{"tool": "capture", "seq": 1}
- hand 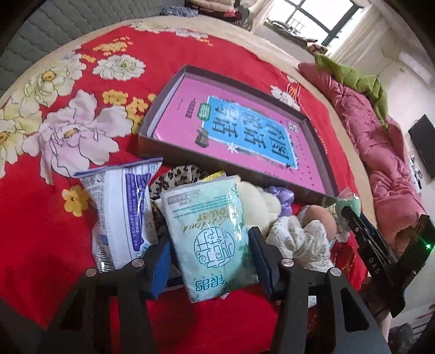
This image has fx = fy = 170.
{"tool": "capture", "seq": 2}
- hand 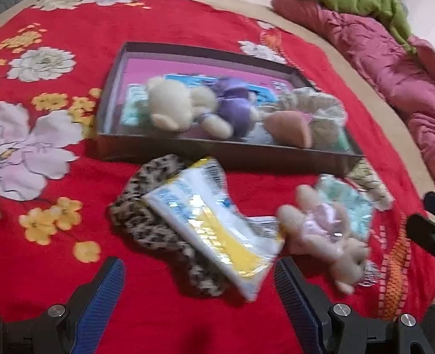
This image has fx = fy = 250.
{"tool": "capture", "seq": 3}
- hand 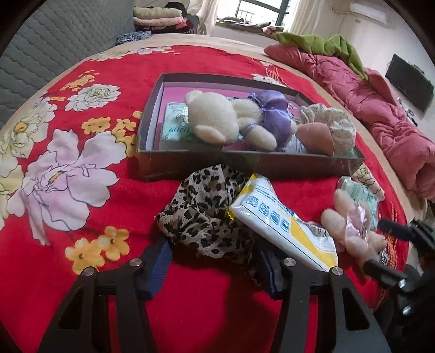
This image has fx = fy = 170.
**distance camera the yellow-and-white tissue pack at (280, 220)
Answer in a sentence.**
From the lens, the yellow-and-white tissue pack at (280, 220) is about 3.7 in away.

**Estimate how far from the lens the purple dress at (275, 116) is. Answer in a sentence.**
In this image, the depth of the purple dress at (275, 116) is roughly 5.1 in.

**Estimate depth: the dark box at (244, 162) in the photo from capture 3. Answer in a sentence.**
The dark box at (244, 162) in the photo from capture 3 is at a depth of 5.4 in.

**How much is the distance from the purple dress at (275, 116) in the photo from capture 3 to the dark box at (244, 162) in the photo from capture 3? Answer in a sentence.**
Taking depth into account, the purple dress at (275, 116) in the photo from capture 3 and the dark box at (244, 162) in the photo from capture 3 are 2.0 in apart.

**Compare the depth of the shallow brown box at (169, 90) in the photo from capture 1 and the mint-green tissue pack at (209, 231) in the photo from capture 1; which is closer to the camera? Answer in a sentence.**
Depth-wise, of the shallow brown box at (169, 90) in the photo from capture 1 and the mint-green tissue pack at (209, 231) in the photo from capture 1, the nearer is the mint-green tissue pack.

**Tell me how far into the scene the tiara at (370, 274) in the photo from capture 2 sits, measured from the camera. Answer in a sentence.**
From the look of it, the tiara at (370, 274) in the photo from capture 2 is 7.2 in from the camera.

